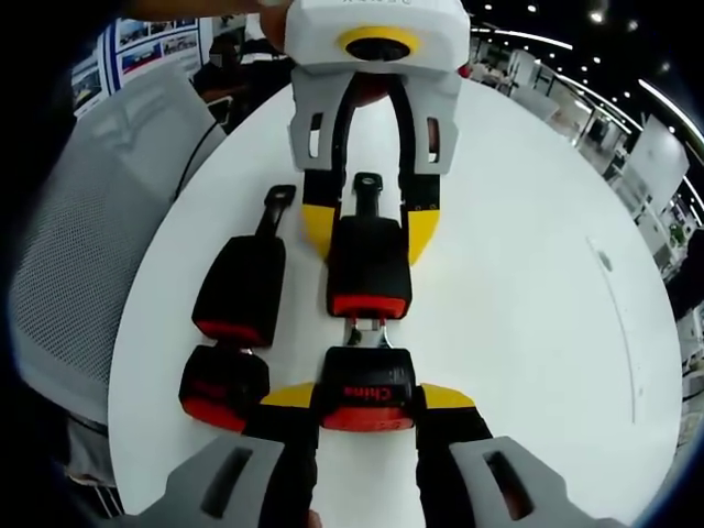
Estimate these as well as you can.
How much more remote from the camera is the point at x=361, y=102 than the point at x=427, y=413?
4.7 centimeters
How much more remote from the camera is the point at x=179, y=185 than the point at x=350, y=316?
7.5 centimeters
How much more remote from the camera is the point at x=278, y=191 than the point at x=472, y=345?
6.1 centimeters
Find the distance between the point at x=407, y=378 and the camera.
10.9 centimeters
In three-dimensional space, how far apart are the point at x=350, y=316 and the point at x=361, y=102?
14.2 centimeters
